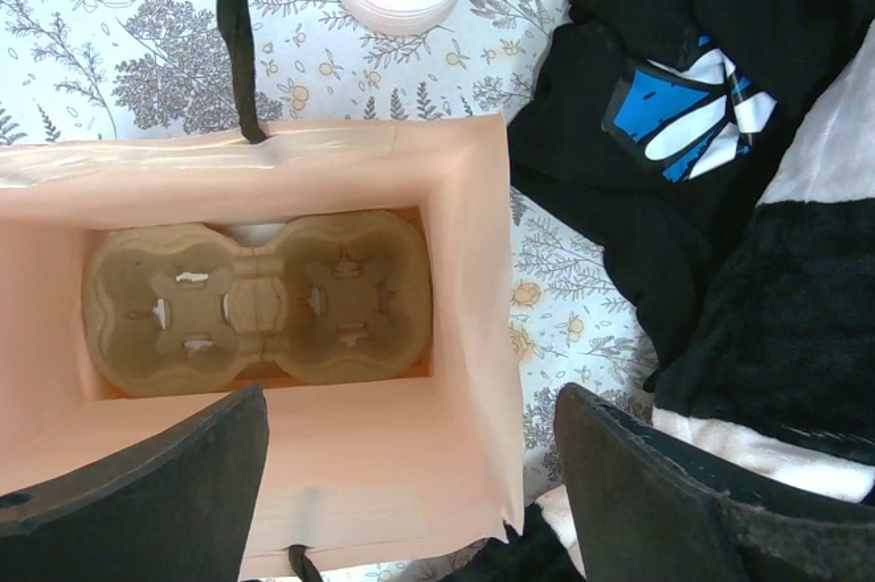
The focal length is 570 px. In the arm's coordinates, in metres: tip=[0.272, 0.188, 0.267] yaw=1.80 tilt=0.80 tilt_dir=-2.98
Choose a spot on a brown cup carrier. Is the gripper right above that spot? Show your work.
Brown cup carrier: pixel (207, 307)
Going straight down, the gripper lands at: (390, 325)
Gap right in the image ~ -0.128 m
Gap up in the image ~ 0.012 m
Image right, in the arm's axes = (cos(yaw), sin(yaw)) = (cos(1.80), sin(1.80)) = (-0.227, 0.974)
Image up, in the arm's axes = (-sin(yaw), cos(yaw)) = (-0.974, -0.227)
Move = gap right * image right + gap up * image up = -0.128 * (-0.227, 0.974) + 0.012 * (-0.974, -0.227) = (0.017, -0.127) m
New position = tip + move = (0.272, 0.188) + (0.017, -0.127) = (0.289, 0.061) m
Length of the move = sqrt(0.017**2 + (-0.127)**2) = 0.128 m
Lined up (within 0.02 m)? 0.128 >= 0.02, so no
